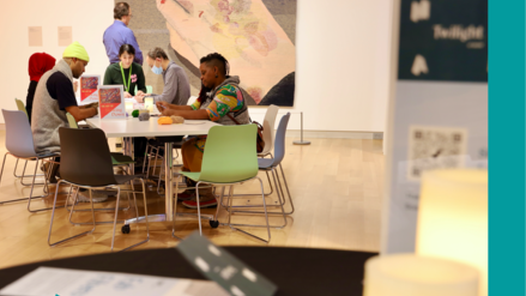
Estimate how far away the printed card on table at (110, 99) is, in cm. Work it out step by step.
Endpoints: (111, 85), (111, 118)
Actual span ≈ 28.4 cm
Span in pixels = 118 - 85 = 33 px
Focal length ≈ 600 px
Depth = focal length · actual span / span in pixels = 600 · 28.4 / 33 = 516.4 cm
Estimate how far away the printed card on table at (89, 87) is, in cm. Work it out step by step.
Endpoints: (89, 74), (89, 103)
Actual span ≈ 27.0 cm
Span in pixels = 103 - 74 = 29 px
Depth = focal length · actual span / span in pixels = 600 · 27.0 / 29 = 558.6 cm
